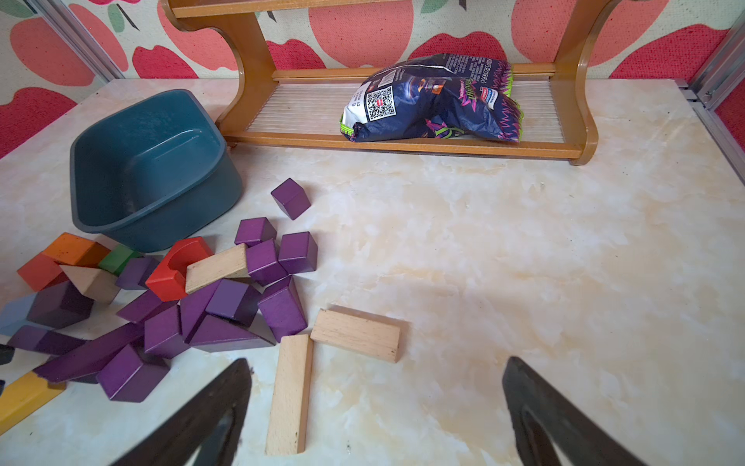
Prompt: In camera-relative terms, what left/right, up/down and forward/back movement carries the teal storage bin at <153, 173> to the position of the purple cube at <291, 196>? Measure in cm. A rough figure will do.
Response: 25 centimeters right, then 4 centimeters down, then 10 centimeters back

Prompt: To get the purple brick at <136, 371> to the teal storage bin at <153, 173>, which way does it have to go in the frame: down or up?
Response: up

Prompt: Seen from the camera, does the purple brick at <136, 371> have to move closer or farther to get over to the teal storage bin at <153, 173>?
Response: farther

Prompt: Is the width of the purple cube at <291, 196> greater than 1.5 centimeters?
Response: yes

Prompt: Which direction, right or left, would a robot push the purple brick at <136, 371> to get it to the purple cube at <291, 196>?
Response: right

